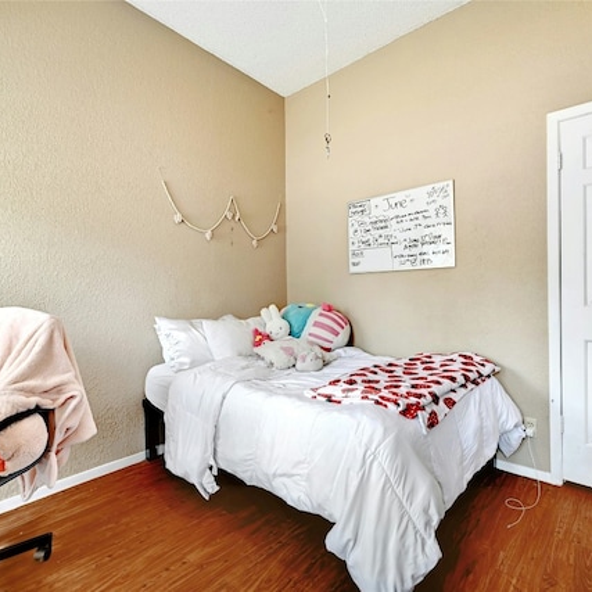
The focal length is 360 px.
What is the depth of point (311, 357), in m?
2.21
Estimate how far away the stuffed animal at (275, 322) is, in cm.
263.3
